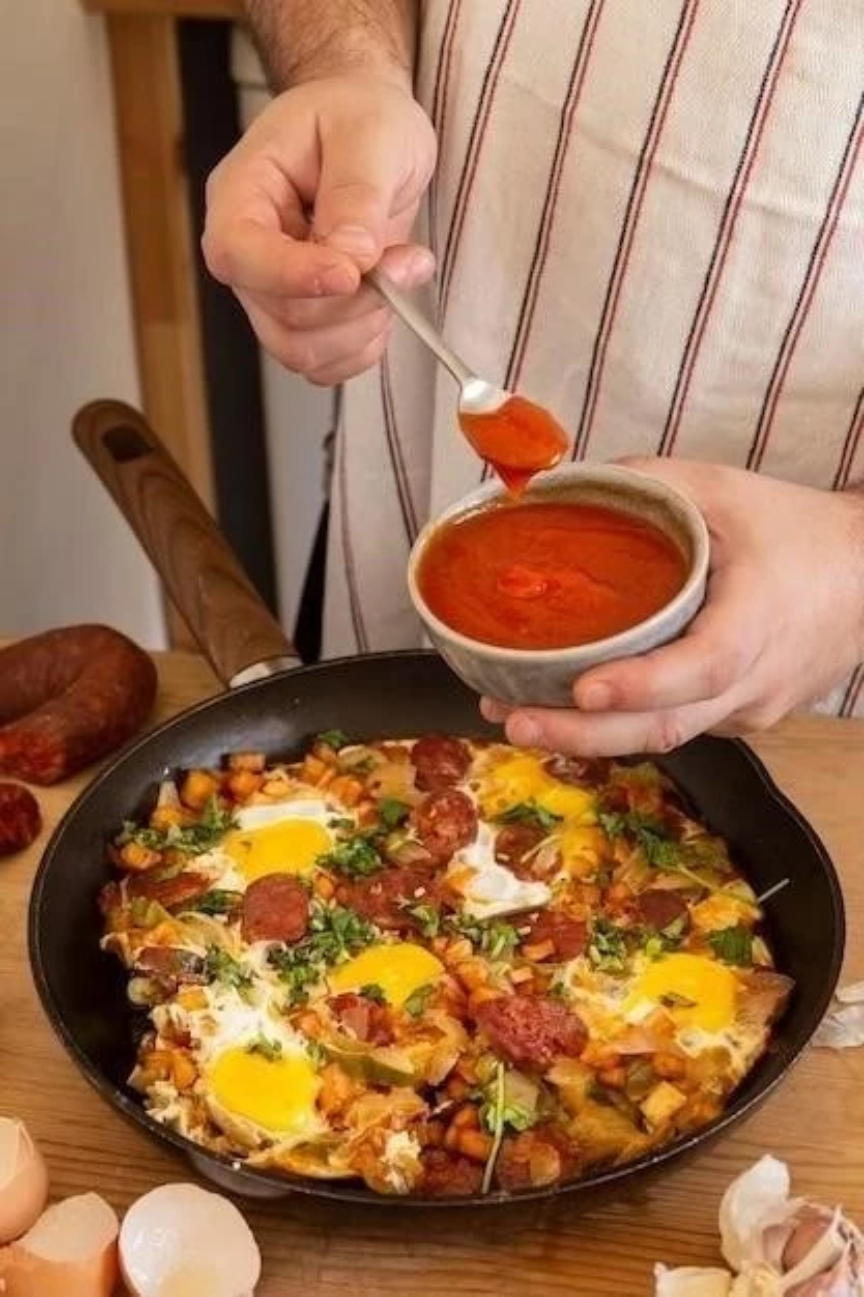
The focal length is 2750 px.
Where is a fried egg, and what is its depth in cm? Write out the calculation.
Location: (253, 1070)
Opposite edges: (208, 987), (293, 1142)
Size in pixels = √((293 - 208)² + (1142 - 987)²) = 177 px
Physical size ≈ 5.9 cm
Depth = focal length × physical size / size in pixels = 2750 × 5.9 / 177 = 91.7 cm
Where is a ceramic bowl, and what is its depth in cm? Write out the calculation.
Location: (577, 659)
Opposite edges: (454, 670), (690, 502)
Size in pixels = √((690 - 454)² + (670 - 502)²) = 290 px
Physical size ≈ 9.1 cm
Depth = focal length × physical size / size in pixels = 2750 × 9.1 / 290 = 86.3 cm
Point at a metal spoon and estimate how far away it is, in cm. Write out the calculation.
Location: (487, 407)
Opposite edges: (371, 270), (543, 469)
Size in pixels = √((543 - 371)² + (469 - 270)²) = 263 px
Physical size ≈ 8.7 cm
Depth = focal length × physical size / size in pixels = 2750 × 8.7 / 263 = 91.0 cm
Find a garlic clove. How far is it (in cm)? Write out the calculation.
Location: (753, 1211)
Opposite edges: (728, 1262), (775, 1159)
Size in pixels = √((775 - 728)² + (1262 - 1159)²) = 113 px
Physical size ≈ 3.6 cm
Depth = focal length × physical size / size in pixels = 2750 × 3.6 / 113 = 87.6 cm
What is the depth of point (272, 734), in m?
1.067
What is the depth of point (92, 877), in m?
1.001
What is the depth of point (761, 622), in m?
0.894
